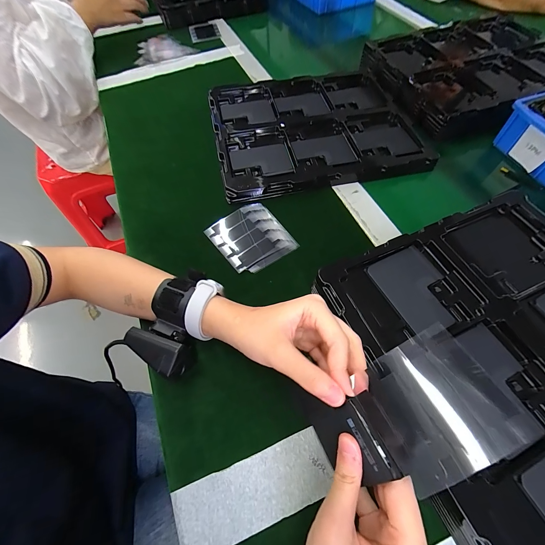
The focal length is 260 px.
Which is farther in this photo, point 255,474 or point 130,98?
point 130,98

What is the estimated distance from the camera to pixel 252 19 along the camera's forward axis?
71.6 cm

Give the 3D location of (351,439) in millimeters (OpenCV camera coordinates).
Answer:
(53, 114, 173)

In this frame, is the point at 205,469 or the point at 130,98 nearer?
the point at 205,469

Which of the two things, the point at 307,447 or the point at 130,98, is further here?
the point at 130,98

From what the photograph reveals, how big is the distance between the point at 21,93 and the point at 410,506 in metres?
0.868

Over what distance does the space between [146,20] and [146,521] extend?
102.9 centimetres

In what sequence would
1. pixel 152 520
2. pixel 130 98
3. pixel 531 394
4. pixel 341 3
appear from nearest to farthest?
pixel 531 394
pixel 152 520
pixel 130 98
pixel 341 3

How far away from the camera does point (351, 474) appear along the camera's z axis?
0.164 metres

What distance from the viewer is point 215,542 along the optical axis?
0.203m

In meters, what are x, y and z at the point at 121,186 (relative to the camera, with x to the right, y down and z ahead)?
(-0.247, -0.141, 0.430)

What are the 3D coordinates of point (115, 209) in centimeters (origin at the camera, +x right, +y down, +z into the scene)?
(-80.5, -32.4, 134.9)

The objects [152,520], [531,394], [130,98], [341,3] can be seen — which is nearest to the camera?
[531,394]

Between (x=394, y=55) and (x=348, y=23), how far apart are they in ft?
1.340

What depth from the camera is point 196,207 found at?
39.2cm

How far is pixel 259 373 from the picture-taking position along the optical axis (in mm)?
266

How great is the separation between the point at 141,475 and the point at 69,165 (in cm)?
85.4

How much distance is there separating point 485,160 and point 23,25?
89.8 cm

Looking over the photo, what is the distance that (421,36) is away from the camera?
0.575 m

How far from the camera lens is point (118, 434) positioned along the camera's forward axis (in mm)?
373

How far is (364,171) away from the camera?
39.2 centimetres

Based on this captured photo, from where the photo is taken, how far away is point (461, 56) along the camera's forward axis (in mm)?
567

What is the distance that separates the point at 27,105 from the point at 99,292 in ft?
1.870
